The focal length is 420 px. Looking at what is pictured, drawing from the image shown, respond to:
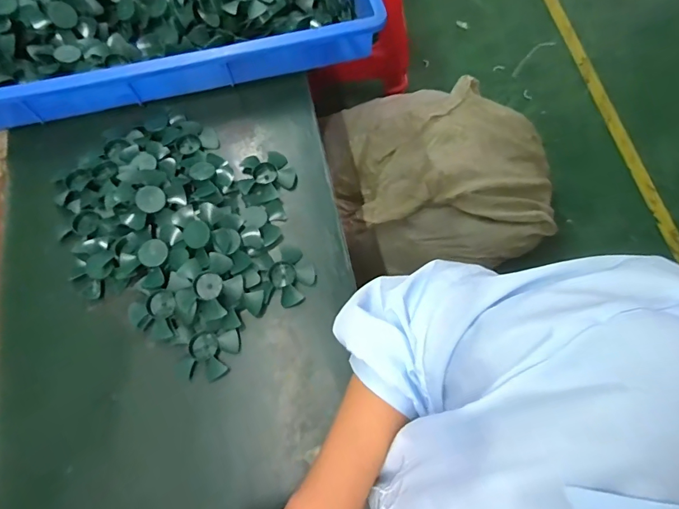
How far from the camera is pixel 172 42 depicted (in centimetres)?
54.4

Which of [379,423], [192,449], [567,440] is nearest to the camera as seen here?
[567,440]

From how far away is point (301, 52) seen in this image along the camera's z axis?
556mm

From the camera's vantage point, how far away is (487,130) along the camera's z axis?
3.470 feet

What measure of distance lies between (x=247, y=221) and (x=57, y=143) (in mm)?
282

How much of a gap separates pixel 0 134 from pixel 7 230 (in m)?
0.152

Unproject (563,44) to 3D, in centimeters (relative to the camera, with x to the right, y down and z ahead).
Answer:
(78.3, -73.2, 143.9)

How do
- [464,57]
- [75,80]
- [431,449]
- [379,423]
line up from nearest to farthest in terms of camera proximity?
1. [431,449]
2. [379,423]
3. [75,80]
4. [464,57]

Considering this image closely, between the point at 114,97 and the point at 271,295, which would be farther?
the point at 114,97

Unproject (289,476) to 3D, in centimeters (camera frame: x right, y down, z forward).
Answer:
(-5.2, 22.8, 44.3)

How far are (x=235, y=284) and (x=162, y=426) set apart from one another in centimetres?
17.0

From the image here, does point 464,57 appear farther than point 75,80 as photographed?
Yes

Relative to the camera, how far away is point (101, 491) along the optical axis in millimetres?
443

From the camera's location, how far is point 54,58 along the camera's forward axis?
53.2 cm

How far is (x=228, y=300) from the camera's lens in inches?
18.56

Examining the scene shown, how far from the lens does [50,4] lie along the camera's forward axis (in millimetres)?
547

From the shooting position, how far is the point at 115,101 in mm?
551

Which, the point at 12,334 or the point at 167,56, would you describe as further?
the point at 167,56

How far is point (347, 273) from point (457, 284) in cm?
17.1

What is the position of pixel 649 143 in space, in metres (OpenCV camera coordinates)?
(1.055, -0.378, 1.406)

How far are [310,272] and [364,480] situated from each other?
0.737ft

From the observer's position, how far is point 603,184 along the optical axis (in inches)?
50.43

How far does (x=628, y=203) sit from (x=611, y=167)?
0.126m
